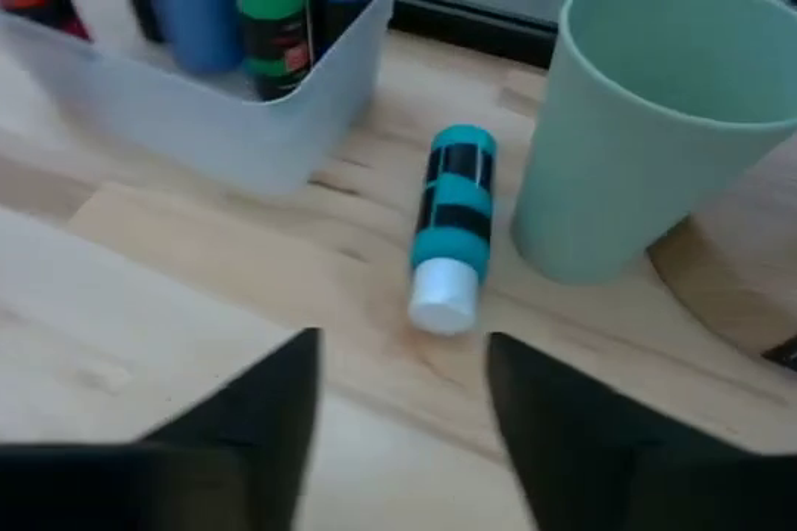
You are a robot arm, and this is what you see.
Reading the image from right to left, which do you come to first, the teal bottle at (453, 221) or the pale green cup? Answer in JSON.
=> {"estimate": "the pale green cup"}
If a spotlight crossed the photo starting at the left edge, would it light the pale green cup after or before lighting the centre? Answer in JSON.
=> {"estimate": "after"}
